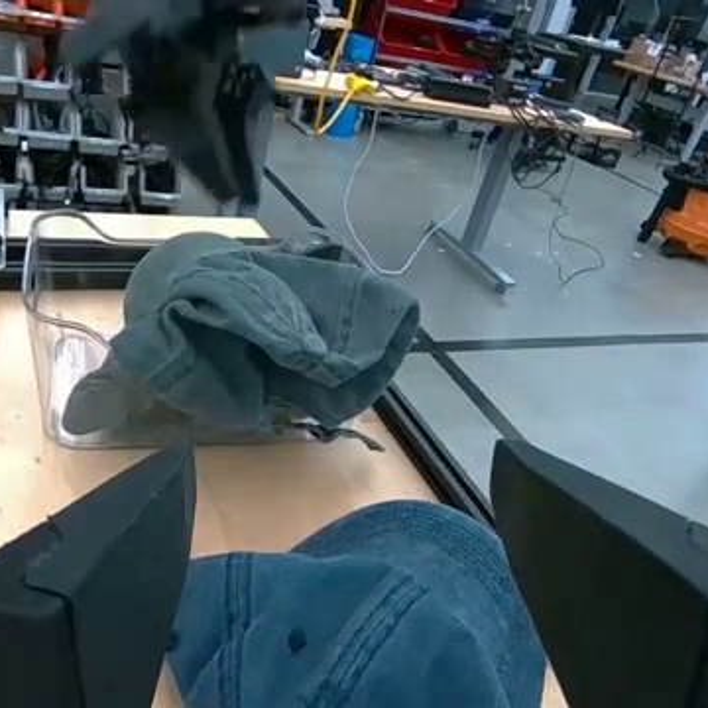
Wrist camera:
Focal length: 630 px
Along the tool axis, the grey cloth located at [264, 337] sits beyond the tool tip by 0.261 m.
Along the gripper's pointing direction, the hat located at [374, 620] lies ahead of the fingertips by 0.129 m.
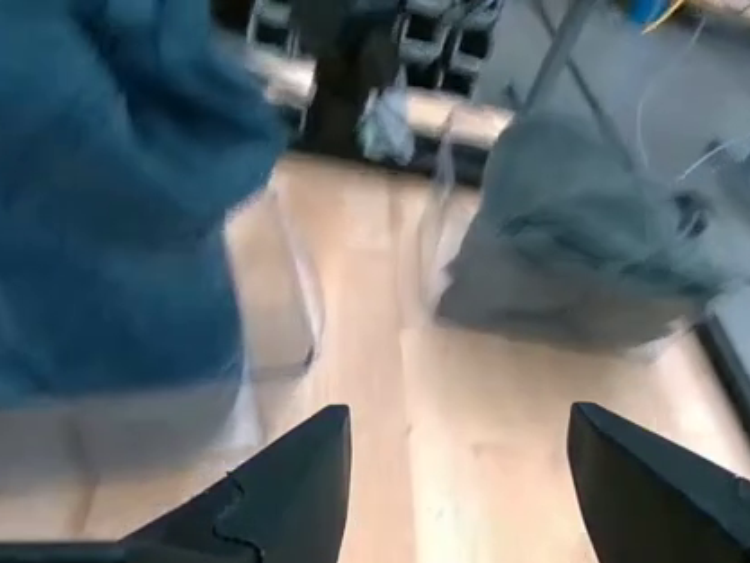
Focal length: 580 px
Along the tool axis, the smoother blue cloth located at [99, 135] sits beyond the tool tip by 0.121 m.
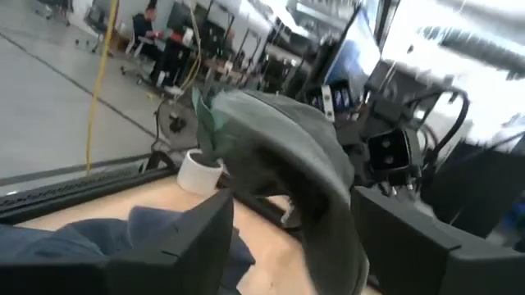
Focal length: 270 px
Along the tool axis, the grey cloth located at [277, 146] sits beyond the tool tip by 0.027 m.
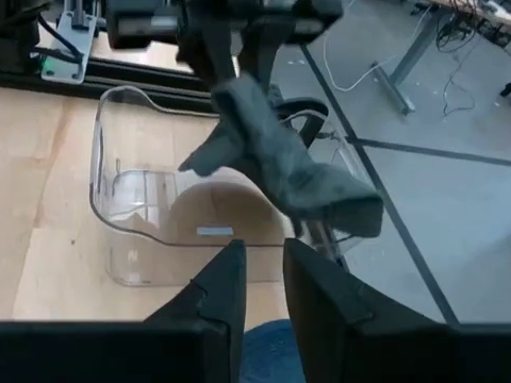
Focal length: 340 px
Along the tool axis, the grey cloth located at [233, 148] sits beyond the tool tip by 0.163 m.
